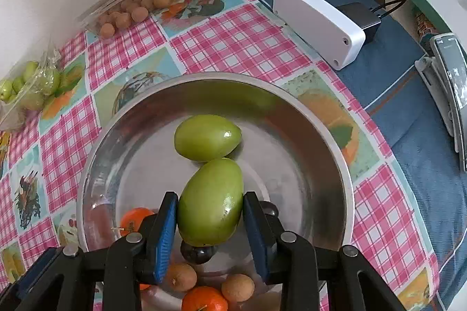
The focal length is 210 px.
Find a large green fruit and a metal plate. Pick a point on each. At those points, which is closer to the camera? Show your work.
Large green fruit: at (210, 202), depth: about 10.7 cm
Metal plate: at (289, 157), depth: about 17.1 cm
Compare the depths: 10.7 < 17.1
Answer: large green fruit
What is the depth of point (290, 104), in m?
0.155
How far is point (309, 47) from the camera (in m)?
0.203
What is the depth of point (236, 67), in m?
0.214
